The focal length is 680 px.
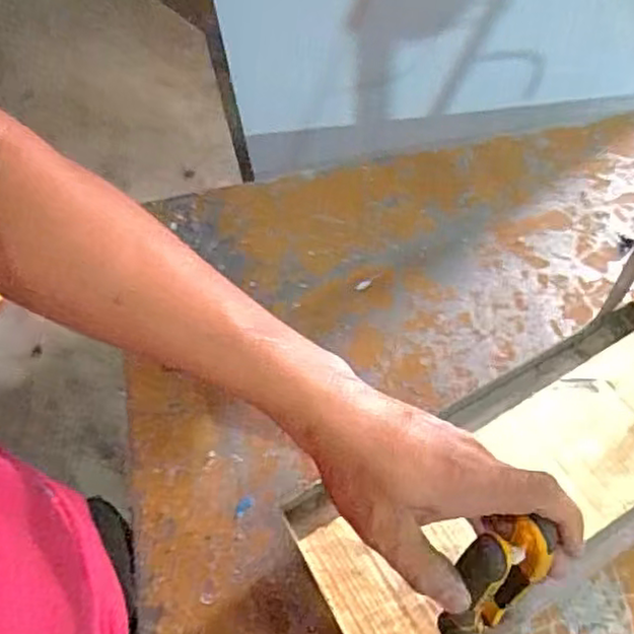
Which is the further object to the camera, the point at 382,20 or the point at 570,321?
the point at 382,20

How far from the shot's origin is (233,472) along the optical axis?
0.671 m

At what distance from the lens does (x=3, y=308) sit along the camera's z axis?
1.694 m

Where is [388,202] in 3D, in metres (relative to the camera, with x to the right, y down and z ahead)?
(0.090, -0.139, 0.811)

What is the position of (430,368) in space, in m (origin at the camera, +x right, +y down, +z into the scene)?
(0.123, 0.053, 0.710)

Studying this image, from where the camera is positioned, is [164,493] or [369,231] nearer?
[164,493]

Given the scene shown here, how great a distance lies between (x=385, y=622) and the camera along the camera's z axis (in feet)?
1.650

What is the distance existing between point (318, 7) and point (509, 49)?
0.251m

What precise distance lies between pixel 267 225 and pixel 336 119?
0.259 m

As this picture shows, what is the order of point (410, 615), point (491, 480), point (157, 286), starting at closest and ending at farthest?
point (491, 480)
point (157, 286)
point (410, 615)

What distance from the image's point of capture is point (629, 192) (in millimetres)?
789

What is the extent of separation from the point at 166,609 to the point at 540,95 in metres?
0.768

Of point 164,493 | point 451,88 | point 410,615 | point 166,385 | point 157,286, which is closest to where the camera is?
point 157,286

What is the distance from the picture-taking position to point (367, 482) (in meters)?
0.364

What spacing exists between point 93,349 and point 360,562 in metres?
1.223

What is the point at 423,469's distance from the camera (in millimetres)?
357

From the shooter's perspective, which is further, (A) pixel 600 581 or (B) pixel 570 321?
(B) pixel 570 321

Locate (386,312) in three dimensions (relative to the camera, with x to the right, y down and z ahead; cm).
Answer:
(8.1, -0.6, 74.0)

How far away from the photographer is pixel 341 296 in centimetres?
75.5

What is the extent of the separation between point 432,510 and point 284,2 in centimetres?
69.6

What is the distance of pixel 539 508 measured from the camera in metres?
0.342

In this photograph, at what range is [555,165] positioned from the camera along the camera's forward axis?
2.715 feet

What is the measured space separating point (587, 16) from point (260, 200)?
0.462 m
